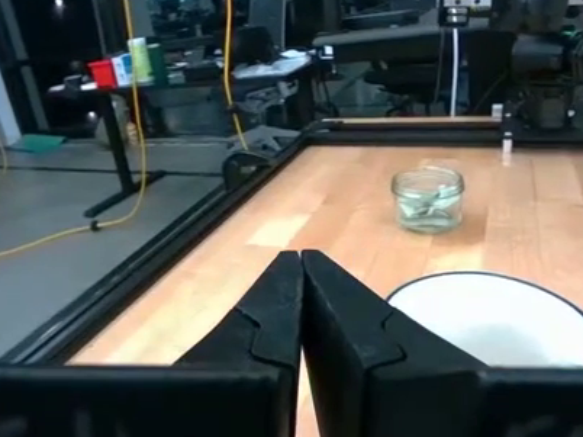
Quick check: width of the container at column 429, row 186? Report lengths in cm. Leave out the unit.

6.6

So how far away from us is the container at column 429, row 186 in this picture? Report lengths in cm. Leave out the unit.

48.1

